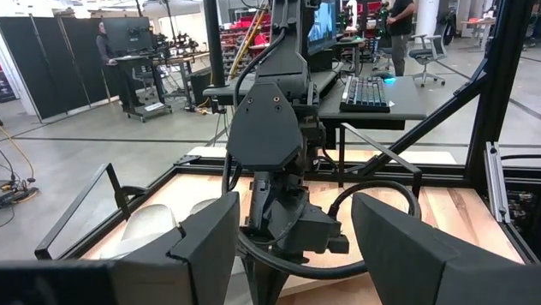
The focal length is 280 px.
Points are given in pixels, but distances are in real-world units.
Estimate the distance that separates the point at (520,236) and the point at (317,67). A rough figure will do.
Answer: About 94 cm.
depth from camera for the point at (199,237)
A rough figure will do.
Answer: Roughly 7 cm.
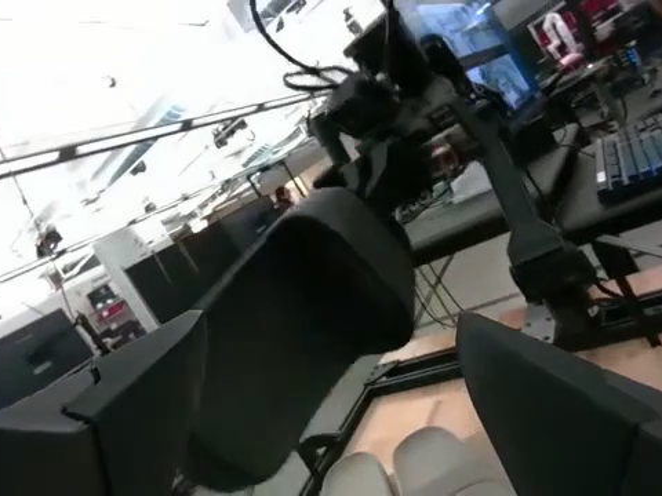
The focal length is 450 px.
Estimate the distance that separates the point at (610,210) and the point at (450,335). A rough figure will do.
Answer: About 35 cm.
depth from camera for the point at (429,102)
A rough figure will do.
Answer: Roughly 43 cm.
